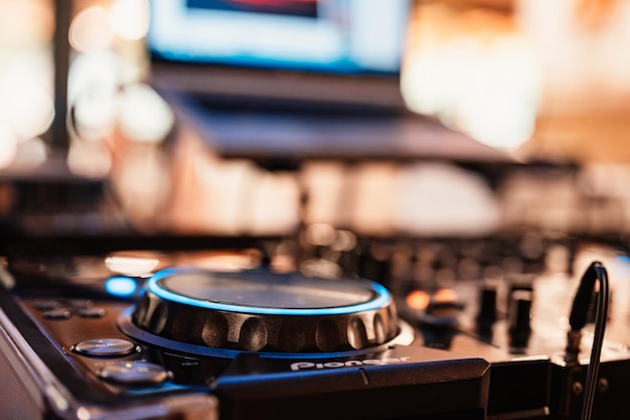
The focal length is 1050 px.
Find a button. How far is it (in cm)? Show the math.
Location: (135, 373)
Edge pixels: (99, 373), (169, 374)
Apparent size = √((169 − 99)² + (374 − 373)²) = 70 px
Real size ≈ 4.7 cm
Depth = focal length × real size ÷ apparent size = 1050 × 4.7 ÷ 70 = 70.5 cm
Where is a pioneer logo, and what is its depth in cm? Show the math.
Location: (347, 363)
Edge pixels: (291, 367), (410, 358)
Apparent size = √((410 − 291)² + (367 − 358)²) = 119 px
Real size ≈ 8.4 cm
Depth = focal length × real size ÷ apparent size = 1050 × 8.4 ÷ 119 = 74.1 cm
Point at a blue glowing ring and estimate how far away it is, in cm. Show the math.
Location: (263, 310)
Edge pixels: (148, 290), (385, 304)
Apparent size = √((385 − 148)² + (304 − 290)²) = 237 px
Real size ≈ 19.2 cm
Depth = focal length × real size ÷ apparent size = 1050 × 19.2 ÷ 237 = 85.1 cm
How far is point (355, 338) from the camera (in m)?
0.798
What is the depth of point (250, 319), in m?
0.775
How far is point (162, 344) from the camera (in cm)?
79.1
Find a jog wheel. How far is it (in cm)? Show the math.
Location: (264, 312)
Edge pixels: (135, 308), (397, 316)
Apparent size = √((397 − 135)² + (316 − 308)²) = 262 px
Real size ≈ 20.2 cm
Depth = focal length × real size ÷ apparent size = 1050 × 20.2 ÷ 262 = 81.0 cm
